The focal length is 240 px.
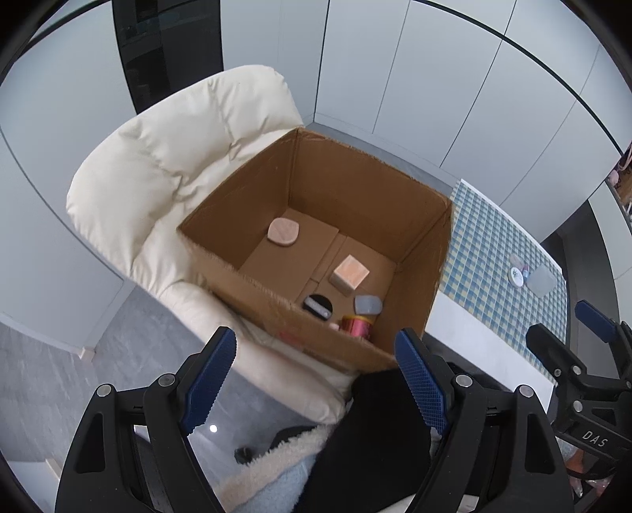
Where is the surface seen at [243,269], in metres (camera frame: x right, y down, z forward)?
(-0.139, 0.003, 0.464)

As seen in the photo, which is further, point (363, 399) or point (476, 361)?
point (476, 361)

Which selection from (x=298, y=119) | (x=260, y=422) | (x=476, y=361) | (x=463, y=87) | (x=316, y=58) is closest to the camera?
(x=476, y=361)

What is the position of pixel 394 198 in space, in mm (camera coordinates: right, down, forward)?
(137, -119, 389)

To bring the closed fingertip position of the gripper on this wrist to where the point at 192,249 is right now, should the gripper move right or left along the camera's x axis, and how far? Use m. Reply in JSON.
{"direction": "left", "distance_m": 0.138}

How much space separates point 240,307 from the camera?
0.36 m

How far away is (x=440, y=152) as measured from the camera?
1163mm

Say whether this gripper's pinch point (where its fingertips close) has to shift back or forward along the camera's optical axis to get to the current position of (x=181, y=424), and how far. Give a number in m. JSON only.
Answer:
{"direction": "back", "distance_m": 0.076}

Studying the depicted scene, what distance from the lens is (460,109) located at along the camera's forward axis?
883mm

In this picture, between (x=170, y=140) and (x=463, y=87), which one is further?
(x=463, y=87)

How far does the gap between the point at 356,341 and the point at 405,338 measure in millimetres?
116

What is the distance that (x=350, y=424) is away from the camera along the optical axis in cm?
29.0

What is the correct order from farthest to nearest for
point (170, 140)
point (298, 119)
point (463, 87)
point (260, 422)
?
point (463, 87)
point (260, 422)
point (298, 119)
point (170, 140)

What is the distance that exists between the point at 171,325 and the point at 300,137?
79.4 cm

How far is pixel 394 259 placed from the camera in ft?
1.67

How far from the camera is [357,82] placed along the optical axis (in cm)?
107.7

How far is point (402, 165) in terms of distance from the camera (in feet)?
4.34

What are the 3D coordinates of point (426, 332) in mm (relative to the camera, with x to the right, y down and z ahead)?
(209, 122, 409)

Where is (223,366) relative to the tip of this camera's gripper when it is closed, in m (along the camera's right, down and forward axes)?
(-0.039, 0.008, -0.037)

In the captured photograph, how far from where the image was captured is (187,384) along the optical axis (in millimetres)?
68

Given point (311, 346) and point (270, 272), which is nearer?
point (311, 346)

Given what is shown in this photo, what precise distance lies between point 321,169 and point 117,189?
0.34 metres

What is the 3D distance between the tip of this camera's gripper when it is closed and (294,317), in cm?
11.1

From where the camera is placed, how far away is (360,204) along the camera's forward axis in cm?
43.8

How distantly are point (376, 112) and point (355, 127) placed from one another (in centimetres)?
19.4

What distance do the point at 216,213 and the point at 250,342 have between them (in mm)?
181

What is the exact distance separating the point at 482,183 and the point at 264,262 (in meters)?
1.38
